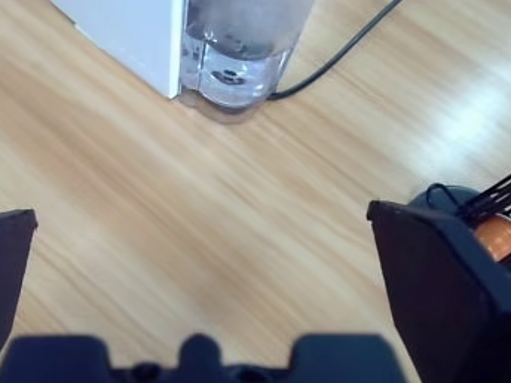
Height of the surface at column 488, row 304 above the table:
27.4 cm
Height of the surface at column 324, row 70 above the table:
0.0 cm
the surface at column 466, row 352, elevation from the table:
26.5 cm
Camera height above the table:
34.0 cm
